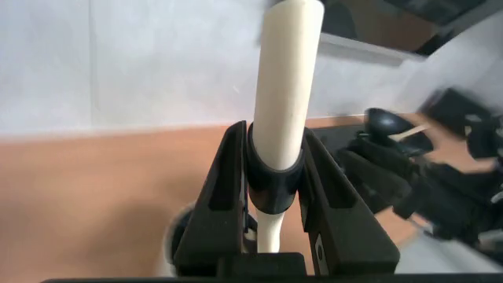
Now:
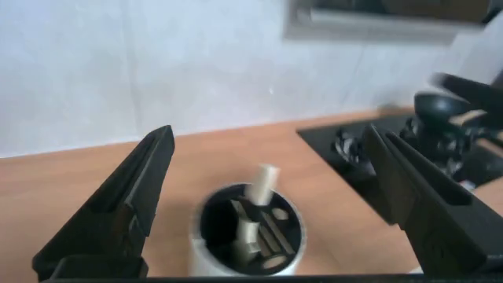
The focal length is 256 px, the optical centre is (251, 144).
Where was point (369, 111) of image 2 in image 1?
[325, 119]
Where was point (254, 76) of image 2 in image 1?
[222, 77]
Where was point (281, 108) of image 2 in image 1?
[245, 110]
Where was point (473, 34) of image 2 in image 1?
[417, 62]
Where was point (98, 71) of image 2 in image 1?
[49, 55]
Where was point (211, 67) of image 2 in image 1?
[180, 64]
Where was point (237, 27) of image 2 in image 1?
[211, 28]
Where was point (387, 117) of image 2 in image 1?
[340, 127]
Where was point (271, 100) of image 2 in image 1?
[236, 102]
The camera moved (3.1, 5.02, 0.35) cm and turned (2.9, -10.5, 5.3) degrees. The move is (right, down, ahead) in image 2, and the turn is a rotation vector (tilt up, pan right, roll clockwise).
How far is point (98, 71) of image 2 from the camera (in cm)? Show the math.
In image 1: (49, 55)
Lens distortion: small
Corrected for the turn = (49, 55) rotated by (-2.9, 10.5, -5.3) degrees = (113, 93)
Disparity in y = 93 - 71 = 22 px
Pixels from centre = 93 - 144 = -51 px
Depth = (focal length · move down - pixels from centre · move ahead) / disparity = (256 · 5.02 - (-51) · 0.35) / 22 = (1285.12 - (-17.85)) / 22 = 1302.97 / 22 = 59.2 cm
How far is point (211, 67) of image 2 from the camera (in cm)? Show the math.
In image 1: (180, 64)
Lens distortion: small
Corrected for the turn = (180, 64) rotated by (-2.9, 10.5, -5.3) degrees = (223, 85)
Disparity in y = 85 - 67 = 18 px
Pixels from centre = 85 - 144 = -59 px
Depth = (focal length · move down - pixels from centre · move ahead) / disparity = (256 · 5.02 - (-59) · 0.35) / 18 = (1285.12 - (-20.65)) / 18 = 1305.77 / 18 = 72.5 cm
